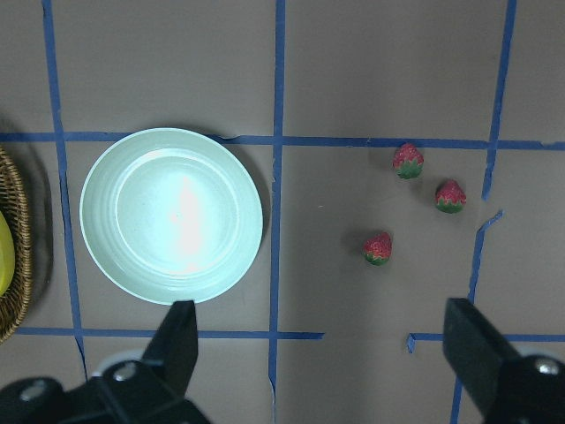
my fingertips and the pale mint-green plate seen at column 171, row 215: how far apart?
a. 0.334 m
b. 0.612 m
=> a
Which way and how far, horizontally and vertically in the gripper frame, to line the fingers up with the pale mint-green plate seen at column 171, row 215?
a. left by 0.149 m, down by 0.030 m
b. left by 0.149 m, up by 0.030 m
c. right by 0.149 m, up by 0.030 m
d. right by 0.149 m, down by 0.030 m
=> a
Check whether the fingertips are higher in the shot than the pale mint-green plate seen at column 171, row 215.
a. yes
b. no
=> b
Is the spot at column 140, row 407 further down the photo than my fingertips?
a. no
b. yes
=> b
